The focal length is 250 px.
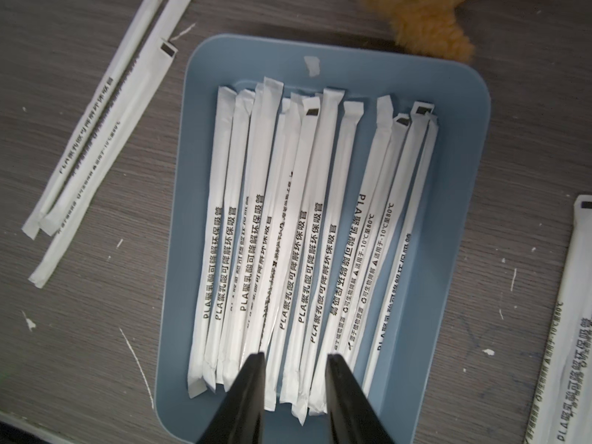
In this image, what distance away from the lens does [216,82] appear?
17.7cm

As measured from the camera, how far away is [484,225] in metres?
0.18

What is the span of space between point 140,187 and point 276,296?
15.0 cm

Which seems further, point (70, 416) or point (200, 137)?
point (70, 416)

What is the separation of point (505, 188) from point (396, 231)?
0.08 metres

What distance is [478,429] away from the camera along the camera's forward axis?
0.645 feet

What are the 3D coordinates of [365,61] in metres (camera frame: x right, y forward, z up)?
(0.042, 0.148, 0.089)

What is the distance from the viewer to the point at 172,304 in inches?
7.32

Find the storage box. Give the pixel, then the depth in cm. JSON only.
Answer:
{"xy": [188, 192], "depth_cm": 18.0}

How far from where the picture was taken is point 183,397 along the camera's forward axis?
20.6 cm

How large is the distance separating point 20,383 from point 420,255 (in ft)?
1.35

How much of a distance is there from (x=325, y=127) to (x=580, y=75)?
6.87 inches

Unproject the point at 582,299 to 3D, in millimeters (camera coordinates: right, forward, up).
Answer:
(205, 172, -52)

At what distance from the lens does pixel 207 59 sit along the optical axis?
6.29 inches

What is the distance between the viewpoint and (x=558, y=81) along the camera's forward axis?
16.5 cm

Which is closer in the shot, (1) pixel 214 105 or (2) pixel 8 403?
(1) pixel 214 105

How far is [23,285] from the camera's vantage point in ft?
0.84

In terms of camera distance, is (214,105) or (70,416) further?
(70,416)
